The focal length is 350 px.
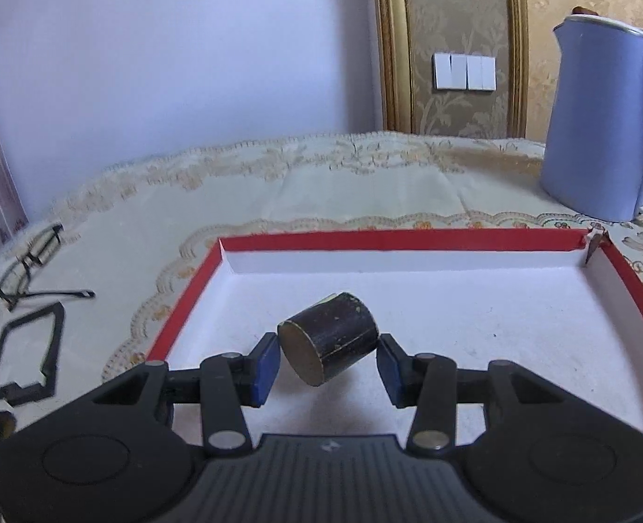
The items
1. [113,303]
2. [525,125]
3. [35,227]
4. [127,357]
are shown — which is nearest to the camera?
[127,357]

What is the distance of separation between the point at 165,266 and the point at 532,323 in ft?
1.022

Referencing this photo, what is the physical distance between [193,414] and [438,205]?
0.300 meters

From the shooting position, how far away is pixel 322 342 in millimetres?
131

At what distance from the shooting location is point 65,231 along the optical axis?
412mm

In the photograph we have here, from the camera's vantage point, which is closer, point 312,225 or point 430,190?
point 312,225

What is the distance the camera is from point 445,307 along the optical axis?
0.741ft

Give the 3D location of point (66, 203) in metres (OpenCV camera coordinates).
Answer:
(-0.469, -0.103, 0.507)

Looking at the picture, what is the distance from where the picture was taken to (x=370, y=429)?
0.163 metres

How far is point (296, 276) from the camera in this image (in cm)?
27.0

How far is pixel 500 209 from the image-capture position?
33.5 cm

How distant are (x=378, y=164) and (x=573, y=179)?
25.8 centimetres

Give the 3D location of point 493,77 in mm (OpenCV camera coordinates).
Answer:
(436, -466, 715)

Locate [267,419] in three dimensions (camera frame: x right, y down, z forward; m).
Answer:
(-0.030, 0.086, 0.174)

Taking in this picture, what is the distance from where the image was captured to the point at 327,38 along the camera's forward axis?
73.7 cm

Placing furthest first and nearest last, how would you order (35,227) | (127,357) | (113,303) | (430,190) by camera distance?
(35,227) → (430,190) → (113,303) → (127,357)

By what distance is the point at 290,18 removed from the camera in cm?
70.2

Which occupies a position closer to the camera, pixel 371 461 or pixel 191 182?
pixel 371 461

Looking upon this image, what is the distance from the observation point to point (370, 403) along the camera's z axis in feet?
0.576

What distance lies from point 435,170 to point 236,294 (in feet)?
1.008

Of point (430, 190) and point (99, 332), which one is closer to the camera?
point (99, 332)

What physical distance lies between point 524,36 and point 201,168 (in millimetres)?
840

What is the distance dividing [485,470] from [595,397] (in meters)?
0.171
